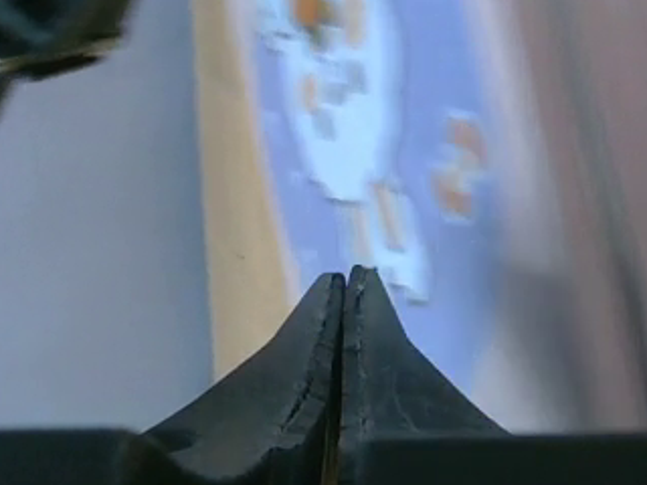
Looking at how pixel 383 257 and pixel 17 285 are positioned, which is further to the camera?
pixel 17 285

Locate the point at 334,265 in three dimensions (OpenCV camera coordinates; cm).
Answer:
(0.3, 0.6, 22.9)

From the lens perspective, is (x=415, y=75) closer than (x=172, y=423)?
No

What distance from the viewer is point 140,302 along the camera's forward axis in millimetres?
722

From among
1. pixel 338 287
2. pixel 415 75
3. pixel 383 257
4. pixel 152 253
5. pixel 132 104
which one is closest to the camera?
pixel 338 287

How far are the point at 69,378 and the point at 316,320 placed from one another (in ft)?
2.188

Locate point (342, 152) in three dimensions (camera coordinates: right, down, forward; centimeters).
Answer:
(0.5, -2.3, 20.4)

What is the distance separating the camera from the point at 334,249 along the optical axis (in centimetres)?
22.6

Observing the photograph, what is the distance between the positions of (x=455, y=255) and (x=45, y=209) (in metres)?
0.550

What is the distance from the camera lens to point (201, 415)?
84mm

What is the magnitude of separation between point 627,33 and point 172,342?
0.659 m

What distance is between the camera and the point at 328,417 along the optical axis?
0.280 feet

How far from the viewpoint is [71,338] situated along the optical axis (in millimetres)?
714

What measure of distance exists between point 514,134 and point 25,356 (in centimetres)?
65.0

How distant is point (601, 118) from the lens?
0.439 feet

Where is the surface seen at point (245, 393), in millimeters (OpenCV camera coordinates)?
(-8, 16, 90)

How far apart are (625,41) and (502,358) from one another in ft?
0.207

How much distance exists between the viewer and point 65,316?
70.2 cm

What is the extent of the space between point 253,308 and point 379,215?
397 millimetres

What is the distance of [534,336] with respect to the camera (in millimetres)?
141

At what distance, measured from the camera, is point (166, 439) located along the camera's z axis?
0.074m

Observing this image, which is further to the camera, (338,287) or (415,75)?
(415,75)

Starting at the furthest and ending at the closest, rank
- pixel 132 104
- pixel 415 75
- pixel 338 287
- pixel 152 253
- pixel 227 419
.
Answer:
pixel 152 253 > pixel 132 104 > pixel 415 75 > pixel 338 287 > pixel 227 419
